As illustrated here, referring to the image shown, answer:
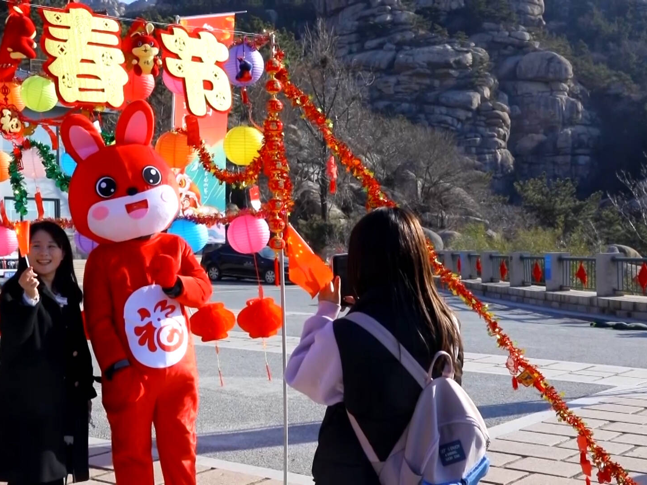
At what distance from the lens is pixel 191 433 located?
3.92m

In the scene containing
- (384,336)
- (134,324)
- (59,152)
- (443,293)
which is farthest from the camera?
(443,293)

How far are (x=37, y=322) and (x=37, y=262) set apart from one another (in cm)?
33

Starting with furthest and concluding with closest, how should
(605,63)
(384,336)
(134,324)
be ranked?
(605,63)
(134,324)
(384,336)

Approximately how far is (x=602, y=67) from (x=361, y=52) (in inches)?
759

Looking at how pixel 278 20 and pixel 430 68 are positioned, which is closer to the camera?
pixel 430 68

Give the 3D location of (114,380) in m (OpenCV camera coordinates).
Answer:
(-1.00, 0.66, 3.82)

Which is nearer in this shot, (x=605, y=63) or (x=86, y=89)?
(x=86, y=89)

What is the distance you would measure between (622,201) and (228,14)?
138 ft

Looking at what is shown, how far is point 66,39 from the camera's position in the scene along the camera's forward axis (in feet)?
15.4

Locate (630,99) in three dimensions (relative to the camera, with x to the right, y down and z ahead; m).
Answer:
(22.28, -10.45, 60.03)

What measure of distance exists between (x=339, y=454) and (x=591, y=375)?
6.91 m

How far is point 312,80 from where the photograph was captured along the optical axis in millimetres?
31644

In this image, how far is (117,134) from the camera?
4.29 metres

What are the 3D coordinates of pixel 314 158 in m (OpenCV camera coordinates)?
(-0.37, -3.27, 31.60)

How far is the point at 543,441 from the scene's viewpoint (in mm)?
5897

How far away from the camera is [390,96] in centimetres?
5581

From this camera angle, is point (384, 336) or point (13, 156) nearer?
point (384, 336)

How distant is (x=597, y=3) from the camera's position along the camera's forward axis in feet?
243

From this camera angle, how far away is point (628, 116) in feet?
193

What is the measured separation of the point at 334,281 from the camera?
2685mm

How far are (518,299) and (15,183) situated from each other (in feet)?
51.9

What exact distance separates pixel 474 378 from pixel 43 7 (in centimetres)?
578
